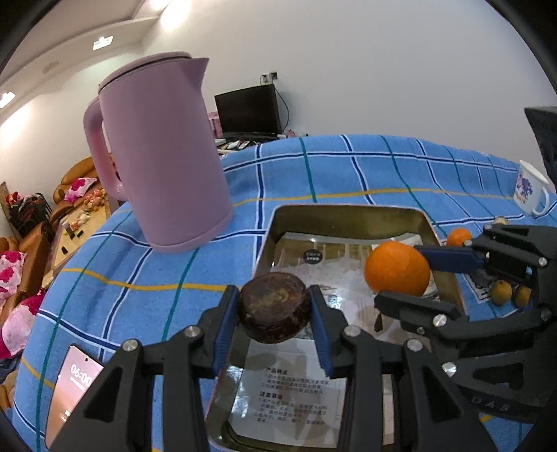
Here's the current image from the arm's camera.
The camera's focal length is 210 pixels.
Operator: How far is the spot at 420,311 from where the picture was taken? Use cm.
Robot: 8.6
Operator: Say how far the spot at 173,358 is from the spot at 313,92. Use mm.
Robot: 1711
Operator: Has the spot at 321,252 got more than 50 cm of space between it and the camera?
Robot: no
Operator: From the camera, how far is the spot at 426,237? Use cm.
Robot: 16.3
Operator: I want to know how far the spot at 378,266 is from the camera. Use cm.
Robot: 11.7
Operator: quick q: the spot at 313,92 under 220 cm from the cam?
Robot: yes
